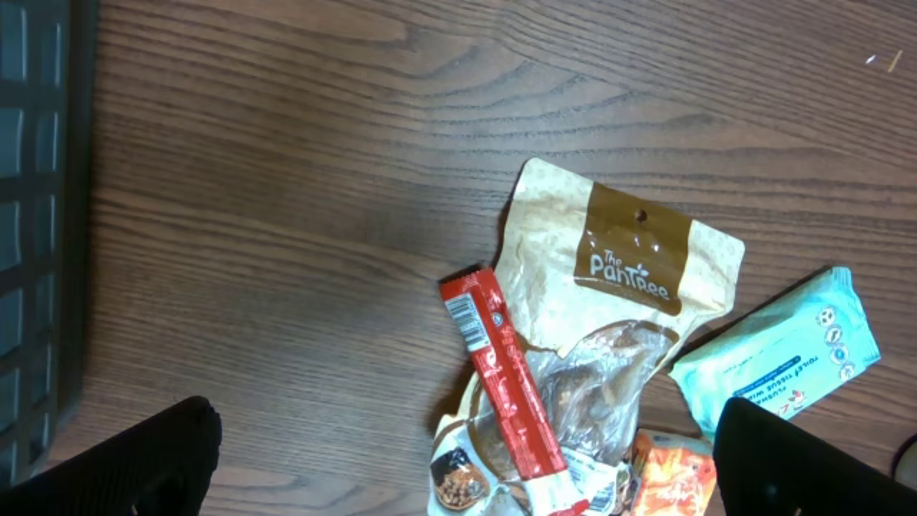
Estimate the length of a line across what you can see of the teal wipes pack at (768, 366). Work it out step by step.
Actual size ≈ 12.7 cm
Edge pixels: (691, 412), (863, 312)
Apparent size = √((863 - 691)² + (412 - 312)²) = 199 px
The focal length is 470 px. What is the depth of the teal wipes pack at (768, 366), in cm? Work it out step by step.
Distance from the camera = focal length × actual size / apparent size = 470 × 12.7 / 199 = 30.0 cm
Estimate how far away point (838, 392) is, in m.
0.333
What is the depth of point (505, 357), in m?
0.270
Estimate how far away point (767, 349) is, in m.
0.291
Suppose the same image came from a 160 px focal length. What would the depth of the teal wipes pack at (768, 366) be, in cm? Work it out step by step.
Distance from the camera = focal length × actual size / apparent size = 160 × 12.7 / 199 = 10.2 cm
